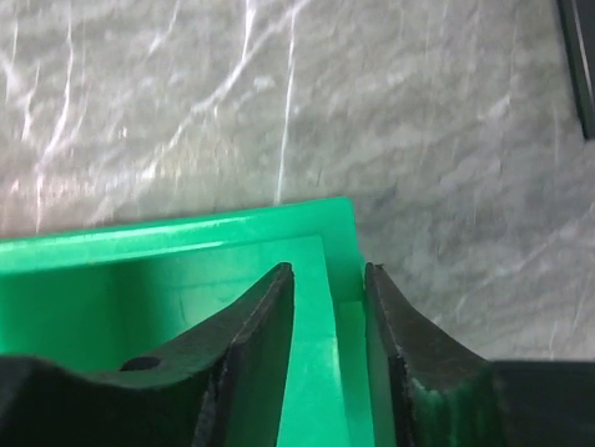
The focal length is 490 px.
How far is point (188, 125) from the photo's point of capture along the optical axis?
0.735 feet

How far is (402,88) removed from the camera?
0.215 meters

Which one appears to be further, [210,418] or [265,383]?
[265,383]

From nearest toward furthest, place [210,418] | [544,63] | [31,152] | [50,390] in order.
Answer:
1. [50,390]
2. [210,418]
3. [544,63]
4. [31,152]

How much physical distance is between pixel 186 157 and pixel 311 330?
0.316 ft

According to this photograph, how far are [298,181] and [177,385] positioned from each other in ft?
0.571

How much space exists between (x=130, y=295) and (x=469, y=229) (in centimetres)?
15.8

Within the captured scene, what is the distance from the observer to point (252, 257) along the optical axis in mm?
224

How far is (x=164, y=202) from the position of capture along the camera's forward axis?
9.01 inches

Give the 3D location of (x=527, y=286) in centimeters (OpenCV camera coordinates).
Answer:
(10.8, 3.0, 22.1)

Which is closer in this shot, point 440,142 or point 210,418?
point 210,418

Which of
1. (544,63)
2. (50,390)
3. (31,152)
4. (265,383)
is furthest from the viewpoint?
(31,152)

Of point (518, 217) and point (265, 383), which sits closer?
point (265, 383)

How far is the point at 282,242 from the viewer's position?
222 mm

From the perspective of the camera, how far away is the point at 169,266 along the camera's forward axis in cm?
22.8

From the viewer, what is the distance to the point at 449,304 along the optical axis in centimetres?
22.5

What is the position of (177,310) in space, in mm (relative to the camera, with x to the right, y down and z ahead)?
(-54, 40, 231)

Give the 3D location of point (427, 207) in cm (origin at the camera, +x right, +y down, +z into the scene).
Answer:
(6.0, -0.7, 22.0)

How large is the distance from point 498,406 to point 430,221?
0.644 ft

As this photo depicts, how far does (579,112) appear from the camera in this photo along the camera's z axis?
0.637 ft

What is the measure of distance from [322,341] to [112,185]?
4.67 inches

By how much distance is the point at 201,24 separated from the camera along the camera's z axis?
0.716ft
